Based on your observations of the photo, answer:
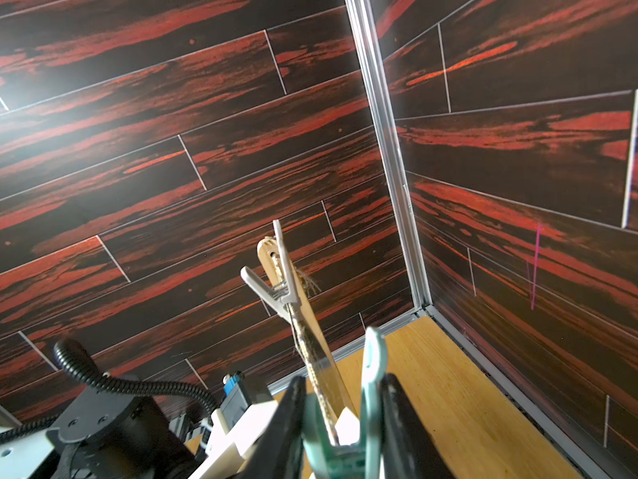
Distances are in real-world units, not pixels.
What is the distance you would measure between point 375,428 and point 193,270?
0.66 m

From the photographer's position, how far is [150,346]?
0.69m

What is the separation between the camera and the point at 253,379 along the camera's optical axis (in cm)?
24.1

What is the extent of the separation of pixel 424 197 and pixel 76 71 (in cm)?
70.0

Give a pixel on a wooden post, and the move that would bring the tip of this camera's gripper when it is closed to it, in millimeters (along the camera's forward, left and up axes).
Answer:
(267,256), offset (179, 58, 34)

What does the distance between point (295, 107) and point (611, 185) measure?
53.3 cm

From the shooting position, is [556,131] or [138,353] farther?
[138,353]

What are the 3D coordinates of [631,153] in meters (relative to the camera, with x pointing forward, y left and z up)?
(0.206, -0.262, 0.067)

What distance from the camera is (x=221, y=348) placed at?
73.9 centimetres

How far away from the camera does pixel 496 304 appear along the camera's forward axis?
0.47m

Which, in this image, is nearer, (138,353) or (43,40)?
(43,40)

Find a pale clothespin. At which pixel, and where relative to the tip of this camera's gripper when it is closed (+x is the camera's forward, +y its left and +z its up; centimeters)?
[373,364], offset (-0.4, -1.2, 1.0)

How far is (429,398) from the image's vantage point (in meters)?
0.55

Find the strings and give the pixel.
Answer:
(307, 352)

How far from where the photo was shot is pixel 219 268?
0.67 metres

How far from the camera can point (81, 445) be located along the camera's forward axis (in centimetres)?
22.5

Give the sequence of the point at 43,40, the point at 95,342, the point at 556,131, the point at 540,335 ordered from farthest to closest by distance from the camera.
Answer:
the point at 95,342 > the point at 43,40 > the point at 540,335 > the point at 556,131

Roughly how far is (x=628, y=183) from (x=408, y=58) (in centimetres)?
36.6

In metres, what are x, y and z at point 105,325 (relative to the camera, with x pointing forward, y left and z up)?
(0.655, 0.491, -0.185)

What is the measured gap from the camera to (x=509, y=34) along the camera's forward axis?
270 millimetres
